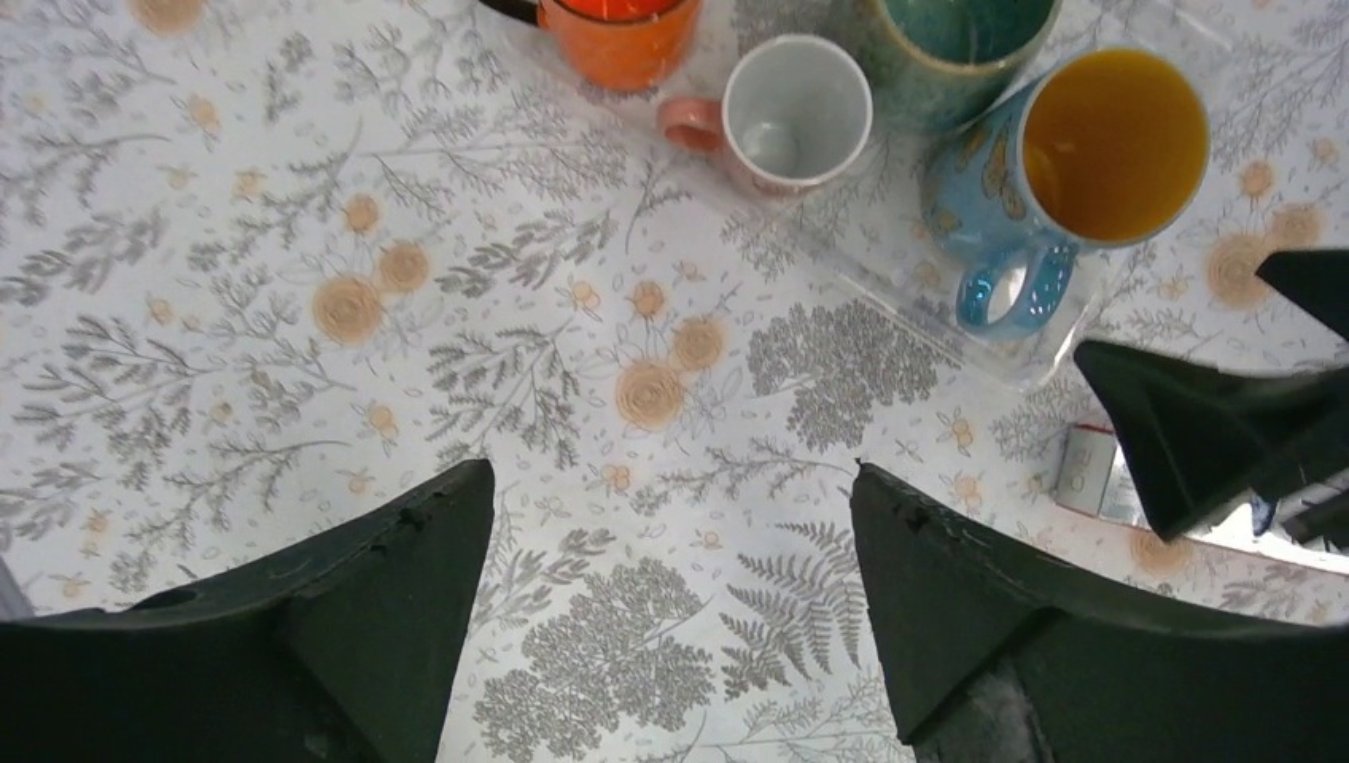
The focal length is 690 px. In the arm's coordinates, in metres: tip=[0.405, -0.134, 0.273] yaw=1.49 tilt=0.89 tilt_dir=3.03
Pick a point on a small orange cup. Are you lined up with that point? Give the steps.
Small orange cup: pixel (625, 51)
Going straight down, the gripper lands at: (659, 427)
Error right in the image ≈ -0.017 m
Error up in the image ≈ 0.190 m
Image right, in the arm's axes = (cos(yaw), sin(yaw)) = (cos(1.49), sin(1.49)) = (0.081, 0.997)
Image up, in the arm's axes = (-sin(yaw), cos(yaw)) = (-0.997, 0.081)
Move = error right · image right + error up · image up = -0.017 · (0.081, 0.997) + 0.190 · (-0.997, 0.081) = (-0.191, -0.002) m
Target = tip + move = (0.405, -0.134) + (-0.191, -0.002) = (0.214, -0.136) m
Distance to move = √((-0.191)² + (-0.002)²) = 0.191 m
Lined up (within 0.02 m)? 0.191 ≥ 0.02, so no
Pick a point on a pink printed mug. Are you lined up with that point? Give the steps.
Pink printed mug: pixel (785, 131)
Going straight down, the gripper lands at: (659, 427)
Error right in the image ≈ 0.073 m
Error up in the image ≈ 0.173 m
Image right, in the arm's axes = (cos(yaw), sin(yaw)) = (cos(1.49), sin(1.49)) = (0.081, 0.997)
Image up, in the arm's axes = (-sin(yaw), cos(yaw)) = (-0.997, 0.081)
Move = error right · image right + error up · image up = 0.073 · (0.081, 0.997) + 0.173 · (-0.997, 0.081) = (-0.167, 0.087) m
Target = tip + move = (0.405, -0.134) + (-0.167, 0.087) = (0.238, -0.047) m
Distance to move = √((-0.167)² + 0.087²) = 0.188 m
Lined up (within 0.02 m)? 0.188 ≥ 0.02, so no
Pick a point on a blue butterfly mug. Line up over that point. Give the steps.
Blue butterfly mug: pixel (1065, 178)
Going straight down, the gripper lands at: (659, 427)
Error right in the image ≈ 0.219 m
Error up in the image ≈ 0.136 m
Image right, in the arm's axes = (cos(yaw), sin(yaw)) = (cos(1.49), sin(1.49)) = (0.081, 0.997)
Image up, in the arm's axes = (-sin(yaw), cos(yaw)) = (-0.997, 0.081)
Move = error right · image right + error up · image up = 0.219 · (0.081, 0.997) + 0.136 · (-0.997, 0.081) = (-0.118, 0.229) m
Target = tip + move = (0.405, -0.134) + (-0.118, 0.229) = (0.287, 0.095) m
Distance to move = √((-0.118)² + 0.229²) = 0.258 m
Lined up before the move (within 0.02 m)? 0.258 ≥ 0.02, so no
